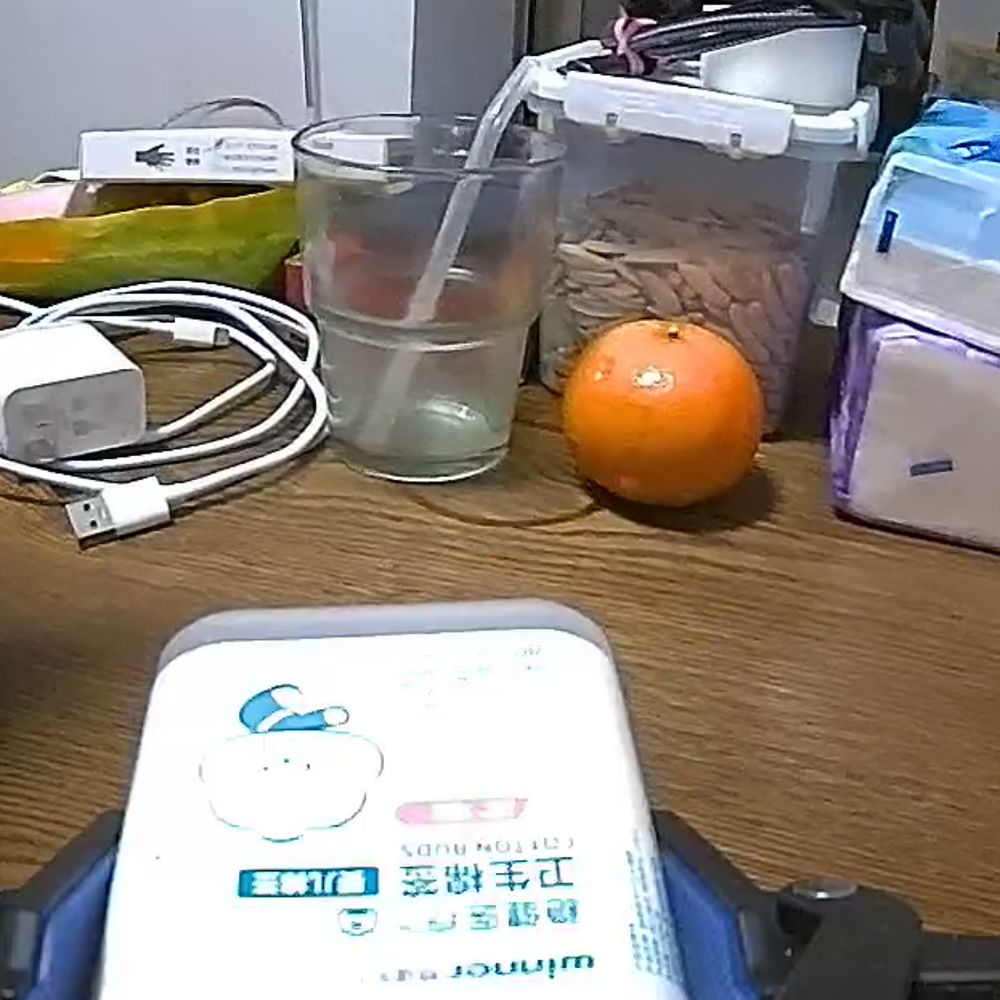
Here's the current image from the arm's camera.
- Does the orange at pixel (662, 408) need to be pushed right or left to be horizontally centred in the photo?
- Left
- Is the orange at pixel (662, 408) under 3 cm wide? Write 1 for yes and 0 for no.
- 0
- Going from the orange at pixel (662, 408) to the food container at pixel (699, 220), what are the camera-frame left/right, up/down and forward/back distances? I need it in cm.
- Right: 2.3 cm, then up: 6.9 cm, then forward: 3.7 cm
